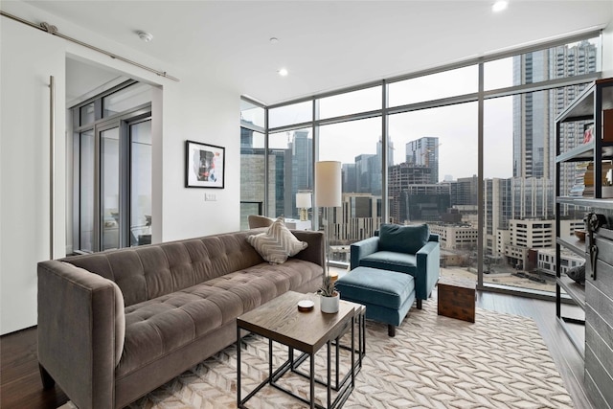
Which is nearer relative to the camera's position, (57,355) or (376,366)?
(57,355)

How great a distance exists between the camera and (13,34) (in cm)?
229

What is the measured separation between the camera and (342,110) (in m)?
4.40

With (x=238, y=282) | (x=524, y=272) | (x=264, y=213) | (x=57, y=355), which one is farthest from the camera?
(x=264, y=213)

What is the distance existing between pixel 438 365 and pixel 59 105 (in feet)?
12.7

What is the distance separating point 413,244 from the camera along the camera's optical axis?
10.4 ft

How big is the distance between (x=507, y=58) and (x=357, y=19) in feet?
6.54

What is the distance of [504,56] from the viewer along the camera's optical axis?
10.4 ft

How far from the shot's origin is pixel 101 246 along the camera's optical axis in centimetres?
420

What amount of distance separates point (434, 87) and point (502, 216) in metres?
1.88

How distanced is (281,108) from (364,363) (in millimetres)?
4386

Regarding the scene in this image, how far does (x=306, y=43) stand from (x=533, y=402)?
3479mm

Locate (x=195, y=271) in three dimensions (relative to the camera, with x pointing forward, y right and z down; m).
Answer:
(2.26, -0.92, 0.56)

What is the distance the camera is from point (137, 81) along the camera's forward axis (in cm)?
366

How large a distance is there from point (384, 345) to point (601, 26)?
12.1 feet

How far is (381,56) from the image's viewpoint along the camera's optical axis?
128 inches

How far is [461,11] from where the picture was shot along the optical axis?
2.44 metres

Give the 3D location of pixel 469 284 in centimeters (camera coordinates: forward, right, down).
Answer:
(257, 155, 76)

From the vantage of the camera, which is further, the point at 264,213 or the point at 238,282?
the point at 264,213

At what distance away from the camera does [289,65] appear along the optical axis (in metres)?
3.50

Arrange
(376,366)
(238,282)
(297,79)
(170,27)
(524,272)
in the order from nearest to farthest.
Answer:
1. (376,366)
2. (238,282)
3. (170,27)
4. (524,272)
5. (297,79)

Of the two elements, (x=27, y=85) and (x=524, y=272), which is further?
(x=524, y=272)

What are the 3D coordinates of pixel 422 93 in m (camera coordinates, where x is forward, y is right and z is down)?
(3.73, 1.61, -1.53)
